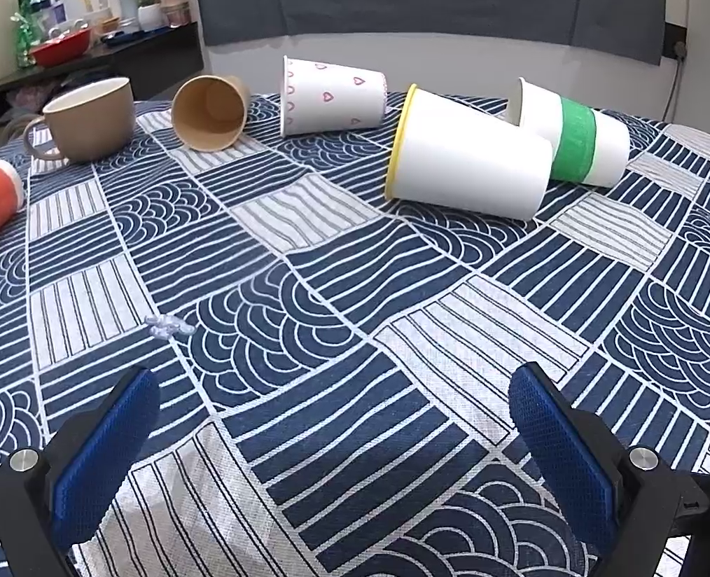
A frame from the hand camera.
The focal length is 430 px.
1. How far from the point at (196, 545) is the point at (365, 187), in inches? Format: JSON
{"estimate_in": 9.6}
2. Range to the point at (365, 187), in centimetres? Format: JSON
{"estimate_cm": 29.5}
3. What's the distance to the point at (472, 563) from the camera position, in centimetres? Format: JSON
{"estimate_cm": 11.4}
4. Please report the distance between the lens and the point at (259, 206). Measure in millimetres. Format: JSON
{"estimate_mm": 280}
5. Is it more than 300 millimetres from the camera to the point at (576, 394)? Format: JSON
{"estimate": false}
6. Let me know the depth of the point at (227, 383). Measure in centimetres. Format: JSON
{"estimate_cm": 17.3}
